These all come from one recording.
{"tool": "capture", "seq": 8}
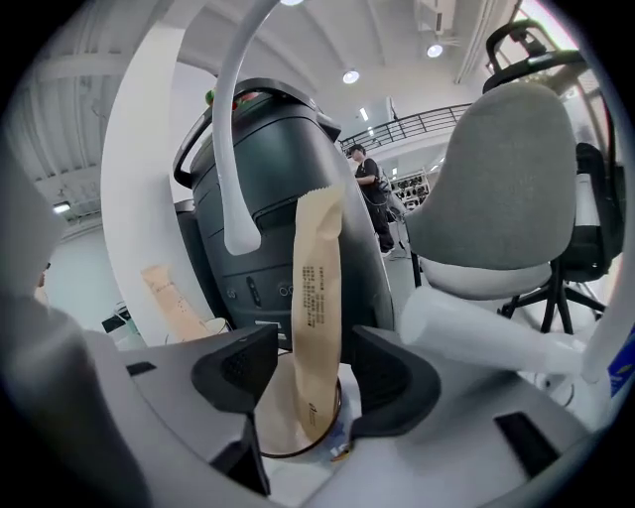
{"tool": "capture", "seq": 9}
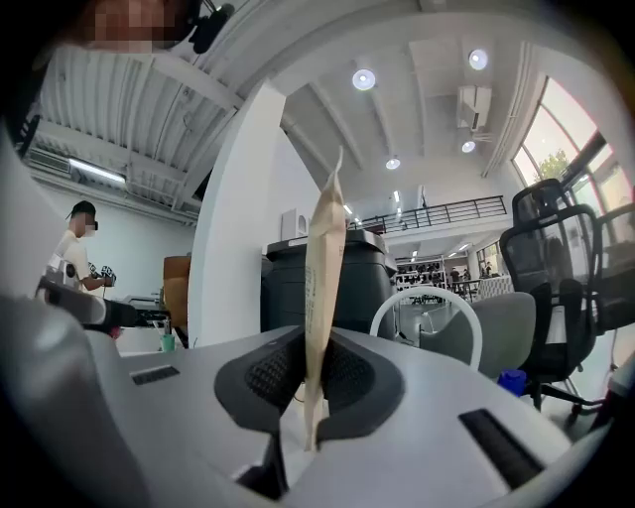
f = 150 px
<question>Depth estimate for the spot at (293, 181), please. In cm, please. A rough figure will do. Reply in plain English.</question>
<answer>I'd estimate 259 cm.</answer>
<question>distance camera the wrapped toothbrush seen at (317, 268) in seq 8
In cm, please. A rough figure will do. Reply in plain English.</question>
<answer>Roughly 8 cm from the viewpoint.</answer>
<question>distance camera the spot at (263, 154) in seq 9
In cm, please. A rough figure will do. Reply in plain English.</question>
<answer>It's about 69 cm away.</answer>
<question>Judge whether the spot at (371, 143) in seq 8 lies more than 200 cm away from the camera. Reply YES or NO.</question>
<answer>YES.</answer>
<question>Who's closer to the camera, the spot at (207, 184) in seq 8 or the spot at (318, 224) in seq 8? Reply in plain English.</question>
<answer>That would be the spot at (318, 224) in seq 8.</answer>
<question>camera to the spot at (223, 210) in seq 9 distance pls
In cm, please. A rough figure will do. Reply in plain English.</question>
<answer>Depth: 50 cm.</answer>
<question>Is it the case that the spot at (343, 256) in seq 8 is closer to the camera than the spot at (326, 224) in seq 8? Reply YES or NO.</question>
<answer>NO.</answer>
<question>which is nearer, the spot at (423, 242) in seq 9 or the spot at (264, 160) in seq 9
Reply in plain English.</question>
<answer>It looks like the spot at (264, 160) in seq 9 is nearer.</answer>
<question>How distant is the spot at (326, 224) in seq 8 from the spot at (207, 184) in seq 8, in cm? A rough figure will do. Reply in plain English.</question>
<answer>roughly 45 cm</answer>
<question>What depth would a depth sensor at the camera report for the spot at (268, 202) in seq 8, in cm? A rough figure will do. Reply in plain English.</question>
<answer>I'd estimate 30 cm.</answer>
